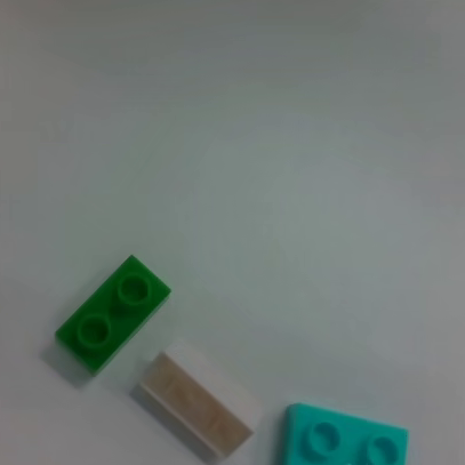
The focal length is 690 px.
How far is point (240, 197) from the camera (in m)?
0.208
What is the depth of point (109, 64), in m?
0.216
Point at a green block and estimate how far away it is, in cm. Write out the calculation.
Position in the image: (111, 317)
Edge pixels: (75, 354), (151, 272)
Size in pixels = √((151 - 75)² + (354 - 272)²) = 112 px
True size ≈ 3.0 cm
Depth = focal length × true size / size in pixels = 690 × 3.0 / 112 = 18.5 cm
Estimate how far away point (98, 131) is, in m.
0.209
